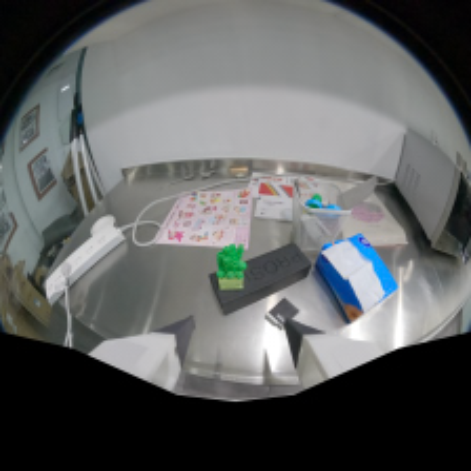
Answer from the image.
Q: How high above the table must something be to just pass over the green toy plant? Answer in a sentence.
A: The top of the green toy plant is 3.7 inches above the table.
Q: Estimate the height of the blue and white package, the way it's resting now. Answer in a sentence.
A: The blue and white package rises 2.4 inches from the table.
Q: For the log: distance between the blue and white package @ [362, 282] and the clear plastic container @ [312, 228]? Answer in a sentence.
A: The segment joining the blue and white package @ [362, 282] and the clear plastic container @ [312, 228] has a length of 5.0 inches.
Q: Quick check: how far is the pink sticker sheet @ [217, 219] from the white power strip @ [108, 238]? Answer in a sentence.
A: The real-world distance between the pink sticker sheet @ [217, 219] and the white power strip @ [108, 238] is approximately 10.7 inches.
